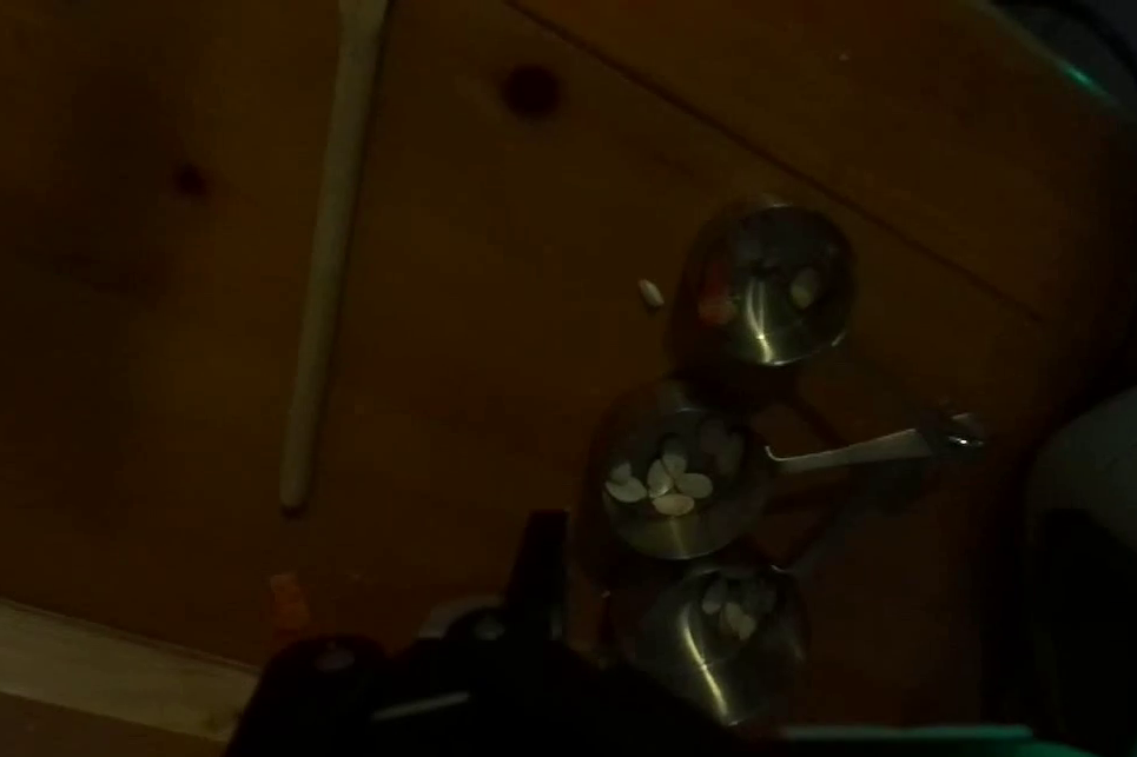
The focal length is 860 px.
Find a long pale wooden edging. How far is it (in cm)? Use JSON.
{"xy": [59, 663], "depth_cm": 35.9}
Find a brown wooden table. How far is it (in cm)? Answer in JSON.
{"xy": [461, 353], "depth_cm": 34.2}
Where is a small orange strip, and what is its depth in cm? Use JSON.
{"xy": [289, 605], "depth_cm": 38.0}
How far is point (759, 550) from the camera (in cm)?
40.6
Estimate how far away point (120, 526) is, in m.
0.353
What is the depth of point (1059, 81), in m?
0.328
